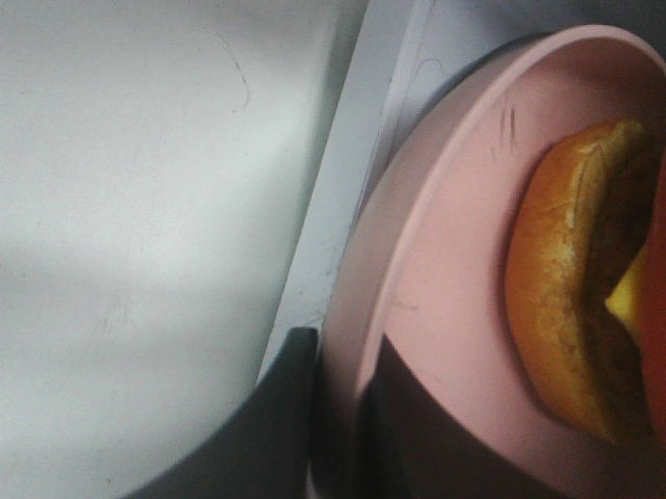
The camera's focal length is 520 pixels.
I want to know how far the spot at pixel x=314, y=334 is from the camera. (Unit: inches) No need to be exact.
4 inches
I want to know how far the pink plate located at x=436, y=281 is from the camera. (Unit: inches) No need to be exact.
6 inches
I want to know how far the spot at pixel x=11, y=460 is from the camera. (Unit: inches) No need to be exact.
7 inches
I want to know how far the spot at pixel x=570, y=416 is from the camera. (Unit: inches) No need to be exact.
6 inches
